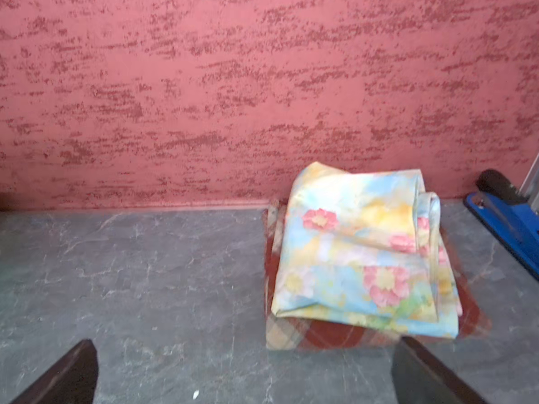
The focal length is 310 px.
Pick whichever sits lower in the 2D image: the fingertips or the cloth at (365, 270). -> The fingertips
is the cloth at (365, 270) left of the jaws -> No
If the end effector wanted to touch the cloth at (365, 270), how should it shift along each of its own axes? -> 13.5 cm right, then 13.8 cm down, then 18.6 cm forward
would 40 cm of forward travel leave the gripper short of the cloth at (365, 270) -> No
